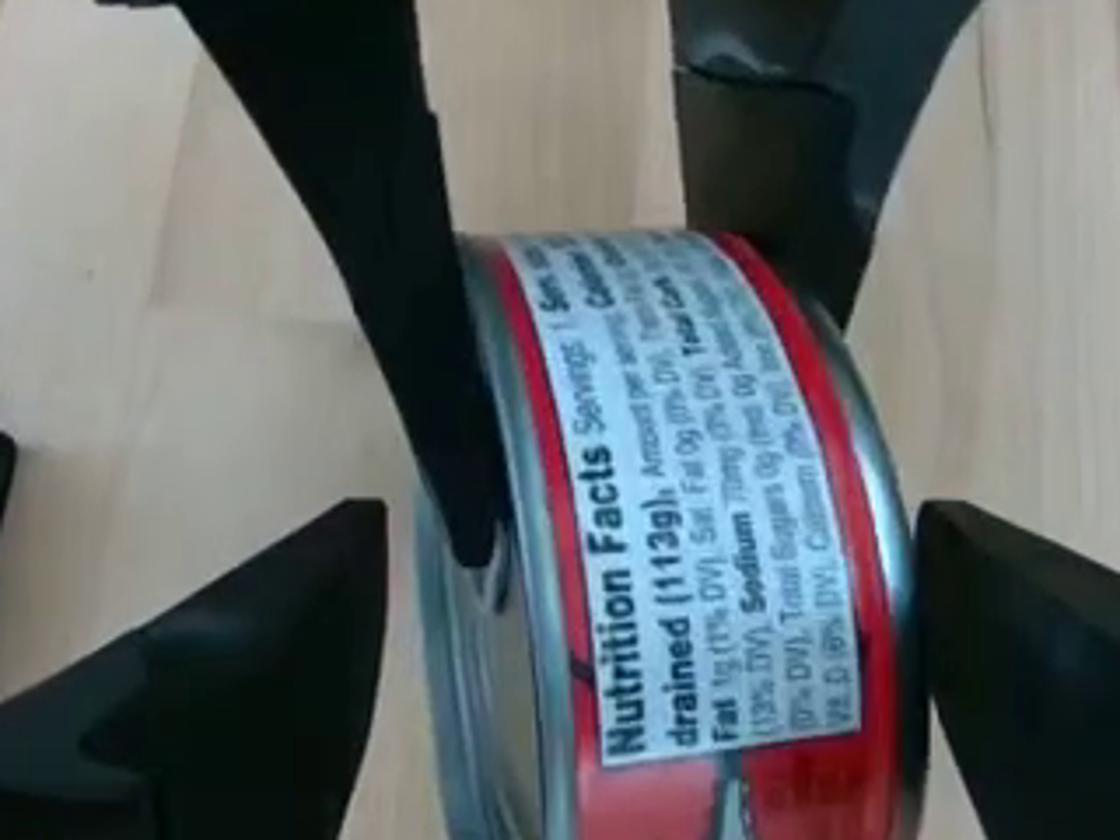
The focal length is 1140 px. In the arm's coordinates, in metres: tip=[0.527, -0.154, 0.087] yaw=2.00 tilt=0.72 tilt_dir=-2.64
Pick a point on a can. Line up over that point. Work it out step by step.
Can: at (670, 652)
Where the gripper would land: (631, 565)
Gap right in the image: about 0.003 m
Gap up in the image: about -0.011 m
Image right, in the arm's axes = (cos(yaw), sin(yaw)) = (cos(2.00), sin(2.00)) = (-0.416, 0.909)
Image up, in the arm's axes = (-sin(yaw), cos(yaw)) = (-0.909, -0.416)
Move = gap right * image right + gap up * image up = 0.003 * (-0.416, 0.909) + (-0.011) * (-0.909, -0.416) = (0.009, 0.007) m
New position = tip + move = (0.527, -0.154) + (0.009, 0.007) = (0.536, -0.147) m
Length of the move = sqrt(0.009^2 + 0.007^2) = 0.011 m
Lined up to begin with (within 0.02 m)? 0.011 < 0.02, so yes
